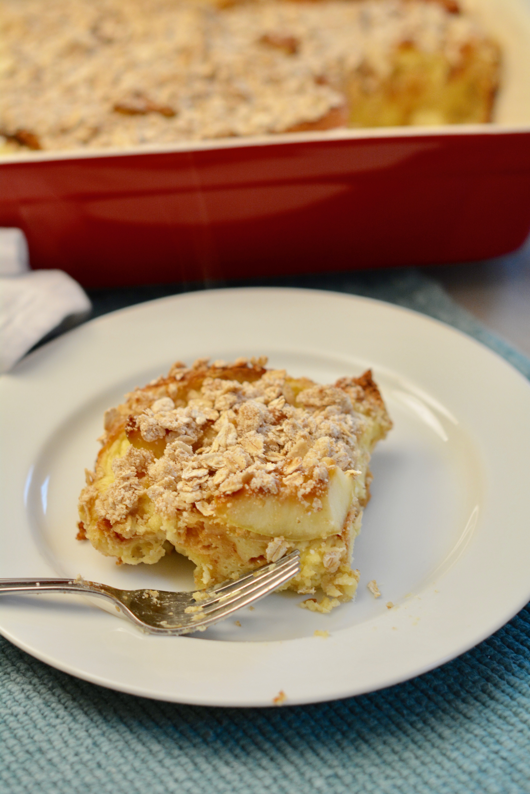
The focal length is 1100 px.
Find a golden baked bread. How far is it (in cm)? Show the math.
Pixel: (238, 475)
Edge pixels: (87, 479), (369, 470)
Size in the image = sqrt((369 - 87)^2 + (479 - 470)^2) = 282 px
True size ≈ 9.5 cm
Distance from the camera = focal length * true size / size in the image = 1100 * 9.5 / 282 = 37.1 cm
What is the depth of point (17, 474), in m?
0.413
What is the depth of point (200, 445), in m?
0.388
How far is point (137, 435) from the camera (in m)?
0.385
